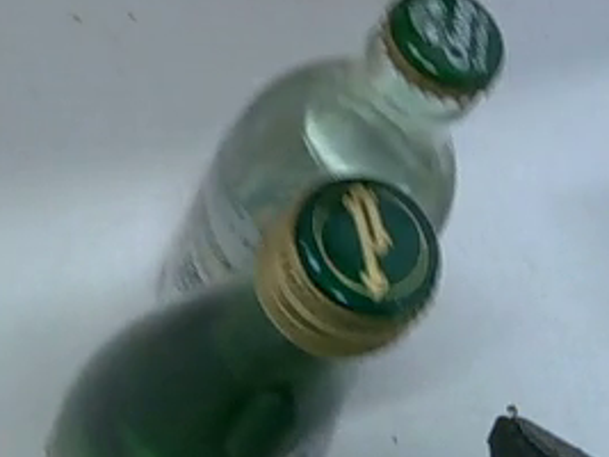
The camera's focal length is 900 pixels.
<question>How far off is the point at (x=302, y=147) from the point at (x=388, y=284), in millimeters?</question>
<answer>I get 98 mm.</answer>
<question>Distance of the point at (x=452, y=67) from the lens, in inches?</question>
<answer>Around 7.5 in.</answer>
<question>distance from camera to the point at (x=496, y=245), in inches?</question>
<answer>Somewhere near 15.5 in.</answer>
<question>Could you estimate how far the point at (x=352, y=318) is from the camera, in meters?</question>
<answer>Somewhere near 0.137 m.</answer>
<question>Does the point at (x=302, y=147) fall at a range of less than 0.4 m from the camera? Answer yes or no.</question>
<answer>Yes.</answer>
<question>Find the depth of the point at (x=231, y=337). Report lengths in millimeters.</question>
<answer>The point at (x=231, y=337) sits about 166 mm away.</answer>
